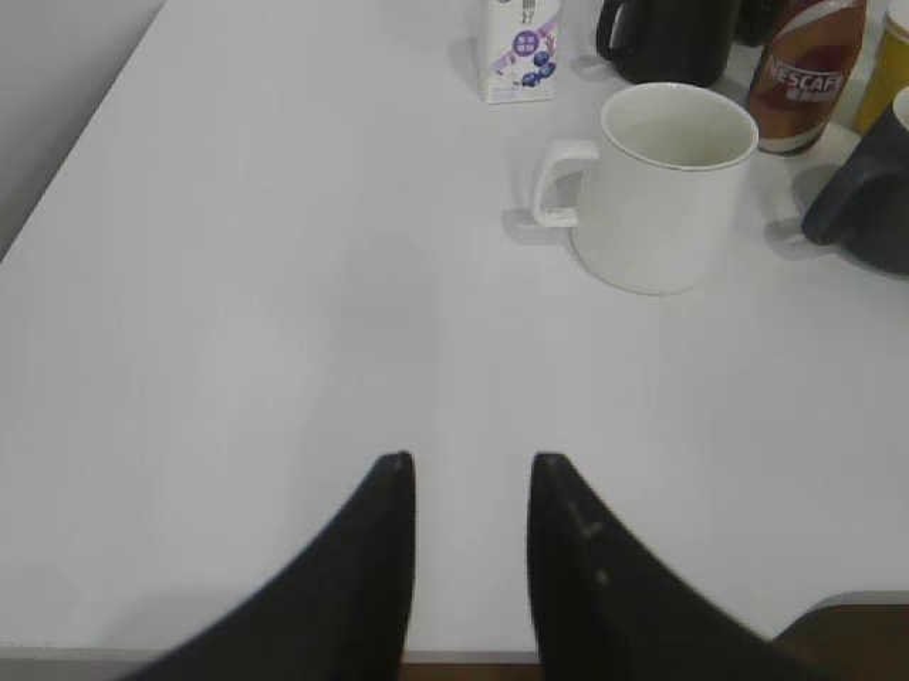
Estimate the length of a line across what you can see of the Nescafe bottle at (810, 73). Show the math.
Physical size ≈ 5.5 cm
Edges: (763, 52), (842, 87)
Size in pixels = √((842 - 763)² + (87 - 52)²) = 86 px
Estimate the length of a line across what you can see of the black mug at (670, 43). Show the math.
Physical size ≈ 10.1 cm
Edges: (597, 43), (730, 43)
Size in pixels = 730 - 597 = 133 px
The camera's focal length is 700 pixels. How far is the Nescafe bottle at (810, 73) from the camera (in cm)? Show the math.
Depth = focal length · physical size / size in pixels = 700 · 5.5 / 86 = 44.8 cm
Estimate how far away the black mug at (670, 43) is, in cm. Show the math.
Depth = focal length · physical size / size in pixels = 700 · 10.1 / 133 = 53.2 cm
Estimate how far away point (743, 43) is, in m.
0.601
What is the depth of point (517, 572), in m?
0.291
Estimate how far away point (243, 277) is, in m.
0.404
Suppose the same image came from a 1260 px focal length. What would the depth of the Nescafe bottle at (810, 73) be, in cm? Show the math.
Depth = focal length · physical size / size in pixels = 1260 · 5.5 / 86 = 80.6 cm
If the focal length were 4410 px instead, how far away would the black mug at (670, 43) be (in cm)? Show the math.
Depth = focal length · physical size / size in pixels = 4410 · 10.1 / 133 = 334.9 cm
